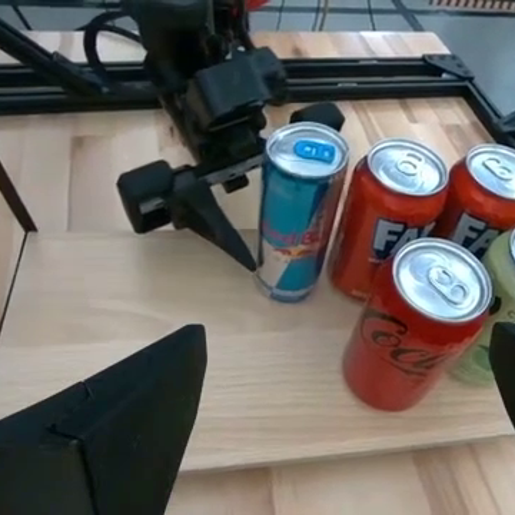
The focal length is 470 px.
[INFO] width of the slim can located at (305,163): 4.8 cm
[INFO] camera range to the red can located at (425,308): 23.7 cm
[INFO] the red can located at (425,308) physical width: 5.9 cm
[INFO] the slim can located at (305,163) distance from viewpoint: 27.2 cm
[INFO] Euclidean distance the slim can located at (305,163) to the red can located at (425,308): 10.8 cm
